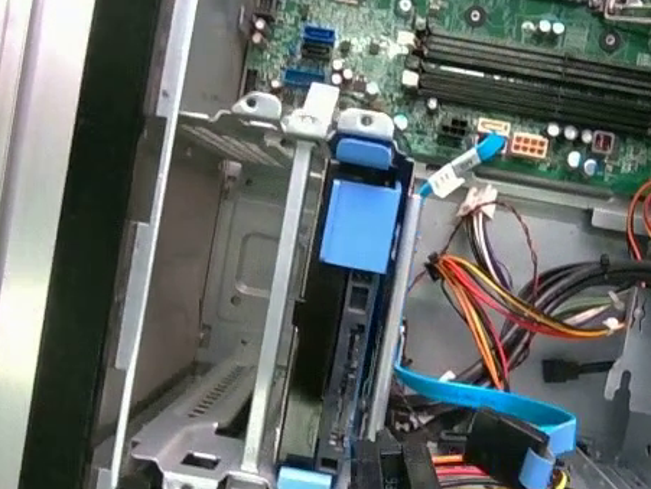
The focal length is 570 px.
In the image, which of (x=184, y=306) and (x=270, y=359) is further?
(x=184, y=306)

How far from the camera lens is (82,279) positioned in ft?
0.550

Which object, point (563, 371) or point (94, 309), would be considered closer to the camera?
point (94, 309)

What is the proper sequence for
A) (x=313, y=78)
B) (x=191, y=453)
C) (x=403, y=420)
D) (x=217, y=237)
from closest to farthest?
(x=191, y=453) → (x=403, y=420) → (x=313, y=78) → (x=217, y=237)

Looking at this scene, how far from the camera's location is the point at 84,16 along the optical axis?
345 mm

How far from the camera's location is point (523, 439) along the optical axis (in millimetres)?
122

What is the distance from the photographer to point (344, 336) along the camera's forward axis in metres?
0.183

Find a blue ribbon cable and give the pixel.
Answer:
(501, 404)

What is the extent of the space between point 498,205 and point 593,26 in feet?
0.362

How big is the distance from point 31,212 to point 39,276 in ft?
0.127

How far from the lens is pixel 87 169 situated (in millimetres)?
167

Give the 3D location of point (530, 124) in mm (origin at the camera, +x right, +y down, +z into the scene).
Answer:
(113, -66, 308)

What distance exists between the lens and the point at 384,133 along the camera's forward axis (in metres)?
0.174

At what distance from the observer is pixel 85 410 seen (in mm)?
169

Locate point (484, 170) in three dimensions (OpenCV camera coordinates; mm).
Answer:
(90, -42, 318)

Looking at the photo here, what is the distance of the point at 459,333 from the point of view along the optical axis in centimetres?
32.8

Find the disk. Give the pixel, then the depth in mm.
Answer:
(345,328), 183 mm

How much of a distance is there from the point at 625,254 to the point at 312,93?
0.202 metres

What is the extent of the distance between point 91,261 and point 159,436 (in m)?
0.072
